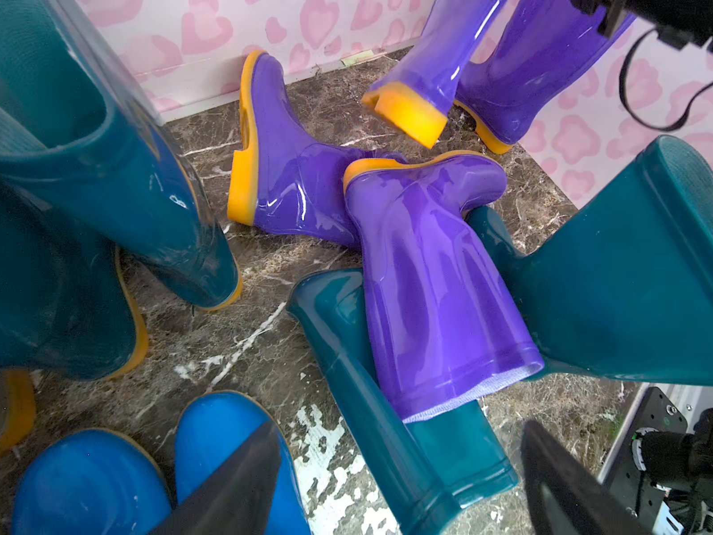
Q1. vertical offset of the bright blue boot @ (92,487) from the tool axis in the gripper's frame?
[A] down by 16.0 centimeters [B] up by 16.0 centimeters
A1. [A] down by 16.0 centimeters

Q2. lateral offset of the bright blue boot @ (92,487) from the gripper fingers?
[A] right by 23.8 centimeters [B] left by 23.8 centimeters
A2. [B] left by 23.8 centimeters

Q3. Looking at this frame, how far are the fingertips from the dark teal rain boot @ (650,294)?
[A] 46.5 centimeters [B] 22.3 centimeters
A3. [B] 22.3 centimeters

Q4. distance from camera to the bright blue boot @ (92,487)?
[A] 23.2 centimeters [B] 44.4 centimeters
A4. [A] 23.2 centimeters

Q5. How far forward until the jaws are level with the purple boot @ (454,348)?
[A] 13.6 centimeters [B] 1.4 centimeters [C] 6.4 centimeters [D] 3.0 centimeters
A5. [A] 13.6 centimeters

Q6. Do I correct left or right to get aligned with the purple boot @ (454,348)?
[A] left [B] right
A6. [B] right

